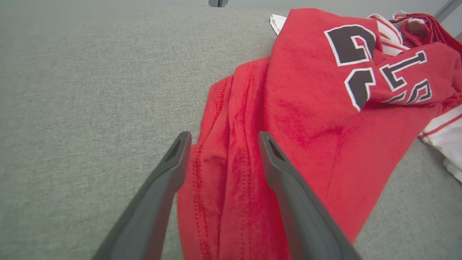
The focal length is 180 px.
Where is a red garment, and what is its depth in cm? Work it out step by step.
Position in the image: (294, 95)
Opposite edges: (218, 82), (378, 196)
Size in pixels = √((378 − 218)² + (196 − 82)²) = 196 px
Physical size ≈ 16.6 cm
Distance = focal length × physical size ÷ size in pixels = 180 × 16.6 ÷ 196 = 15.2 cm
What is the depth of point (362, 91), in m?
0.150
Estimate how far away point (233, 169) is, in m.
0.118
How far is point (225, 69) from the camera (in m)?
0.187
